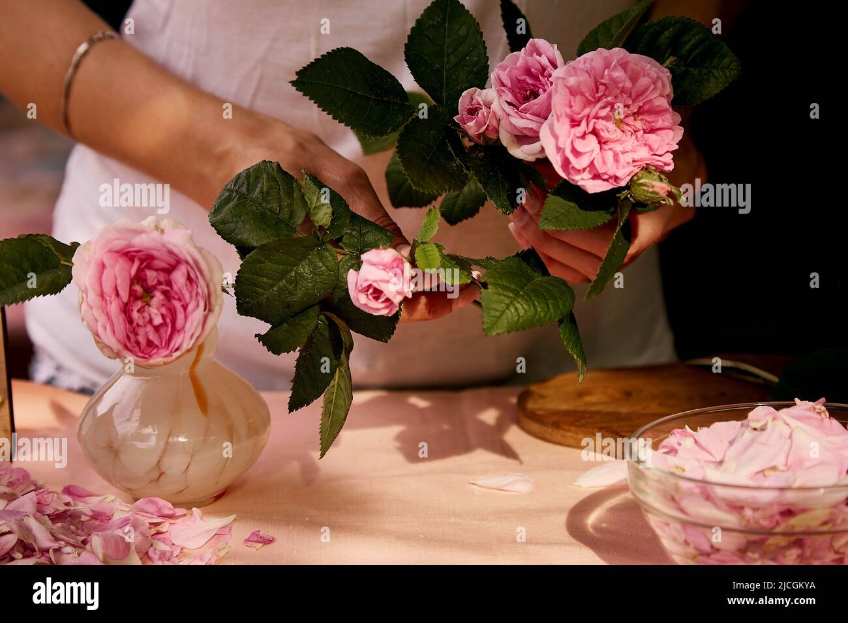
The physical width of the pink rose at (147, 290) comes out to 7.4 cm.
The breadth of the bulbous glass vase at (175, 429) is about 10.3 cm.
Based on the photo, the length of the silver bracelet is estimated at 6.9 cm.
